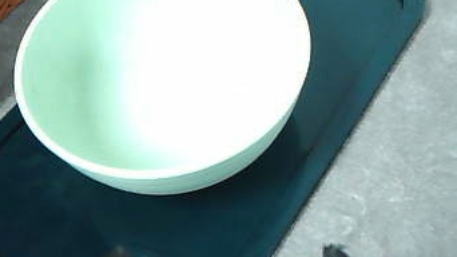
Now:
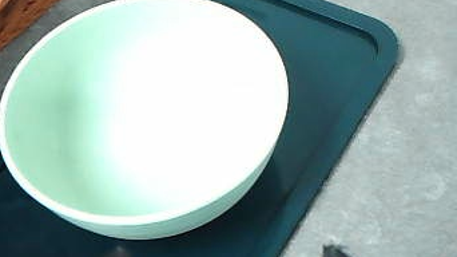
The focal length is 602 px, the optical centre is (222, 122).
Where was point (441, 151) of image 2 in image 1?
out of view
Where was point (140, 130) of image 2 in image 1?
[159, 86]
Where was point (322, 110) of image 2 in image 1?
[345, 66]
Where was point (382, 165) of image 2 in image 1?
[406, 122]
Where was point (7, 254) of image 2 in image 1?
[26, 210]
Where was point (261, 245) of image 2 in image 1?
[281, 202]
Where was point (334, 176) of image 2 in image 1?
[356, 133]
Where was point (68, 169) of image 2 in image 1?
[86, 125]
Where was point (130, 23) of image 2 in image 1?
out of view
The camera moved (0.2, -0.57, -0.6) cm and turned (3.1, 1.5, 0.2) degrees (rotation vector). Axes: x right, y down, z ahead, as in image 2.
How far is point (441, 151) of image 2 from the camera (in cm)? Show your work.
In image 1: out of view, so can't triangulate
Estimated depth ~ 32.2 cm
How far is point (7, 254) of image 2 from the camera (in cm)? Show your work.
In image 1: (26, 210)
Lens distortion: small
Without the rotation = (26, 210) rotated by (-3.1, -1.5, -0.2) degrees = (7, 245)
Parallax in y = 245 - 254 = -9 px, too small to triangulate
Estimated depth ~ 30.3 cm
